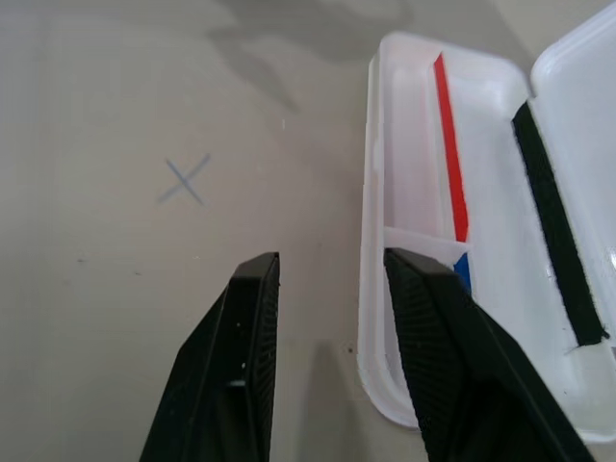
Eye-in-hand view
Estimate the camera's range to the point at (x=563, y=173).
18.2cm.
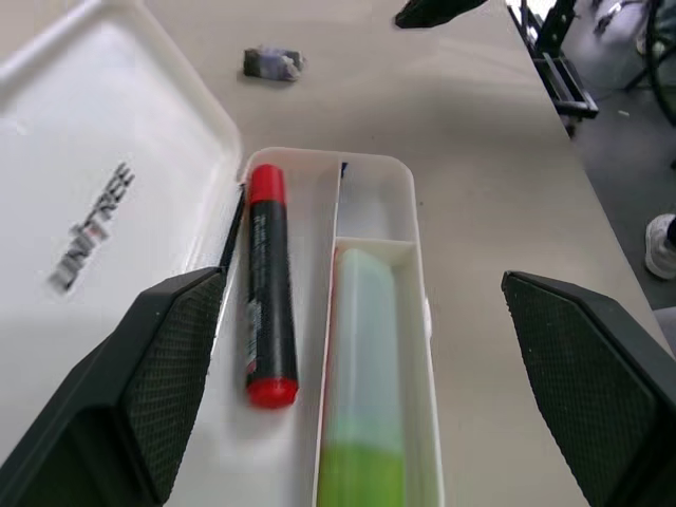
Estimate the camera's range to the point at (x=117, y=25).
15.9cm.
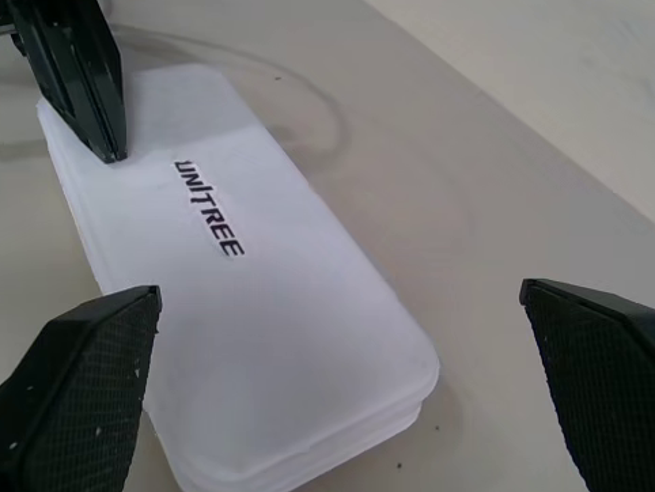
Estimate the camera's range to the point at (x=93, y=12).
21.2cm.
